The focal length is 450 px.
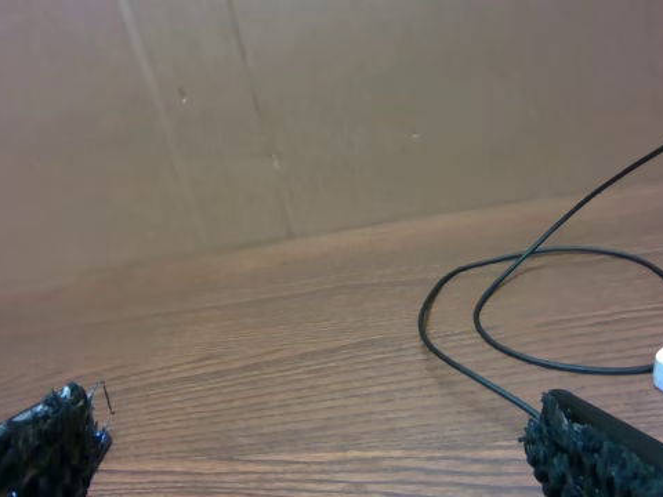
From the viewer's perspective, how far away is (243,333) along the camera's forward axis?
469mm

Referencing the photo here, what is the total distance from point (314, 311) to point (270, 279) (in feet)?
0.358

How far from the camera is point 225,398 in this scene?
1.263 ft

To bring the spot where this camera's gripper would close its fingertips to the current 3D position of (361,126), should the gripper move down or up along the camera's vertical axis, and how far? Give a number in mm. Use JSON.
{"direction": "up", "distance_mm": 194}

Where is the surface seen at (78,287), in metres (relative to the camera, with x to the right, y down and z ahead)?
(-0.391, 0.061, 0.680)

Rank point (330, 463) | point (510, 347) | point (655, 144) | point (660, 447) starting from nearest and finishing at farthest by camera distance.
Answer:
1. point (660, 447)
2. point (330, 463)
3. point (510, 347)
4. point (655, 144)

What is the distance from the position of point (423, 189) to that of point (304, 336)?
0.282m

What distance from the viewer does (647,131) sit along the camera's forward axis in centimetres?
54.9

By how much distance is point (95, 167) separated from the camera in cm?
65.6

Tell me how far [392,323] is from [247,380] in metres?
0.144

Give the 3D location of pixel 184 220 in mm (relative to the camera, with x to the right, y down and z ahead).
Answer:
(-223, -43, 675)

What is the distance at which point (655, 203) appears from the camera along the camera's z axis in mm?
517

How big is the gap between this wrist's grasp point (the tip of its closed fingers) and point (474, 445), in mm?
238

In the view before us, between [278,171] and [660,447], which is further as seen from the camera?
[278,171]

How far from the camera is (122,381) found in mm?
439

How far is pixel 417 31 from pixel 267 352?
408 mm

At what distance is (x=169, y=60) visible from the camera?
1.903 ft

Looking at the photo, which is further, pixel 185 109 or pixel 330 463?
pixel 185 109

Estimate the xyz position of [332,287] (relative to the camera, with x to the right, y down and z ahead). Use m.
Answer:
(0.001, 0.045, 0.511)

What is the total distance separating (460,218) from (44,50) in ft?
1.981

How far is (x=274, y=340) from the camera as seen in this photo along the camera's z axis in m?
0.444

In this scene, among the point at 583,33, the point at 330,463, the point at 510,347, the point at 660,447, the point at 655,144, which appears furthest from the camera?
the point at 655,144

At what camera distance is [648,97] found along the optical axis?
20.98 inches

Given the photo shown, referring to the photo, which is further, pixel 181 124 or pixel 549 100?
pixel 181 124

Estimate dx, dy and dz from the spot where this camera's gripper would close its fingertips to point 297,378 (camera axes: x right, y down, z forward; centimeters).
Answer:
(-2.7, 7.8, 29.2)

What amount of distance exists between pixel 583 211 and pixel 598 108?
12.8 cm

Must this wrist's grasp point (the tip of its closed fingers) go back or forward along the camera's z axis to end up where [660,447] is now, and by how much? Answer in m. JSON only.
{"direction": "back", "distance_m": 0.027}
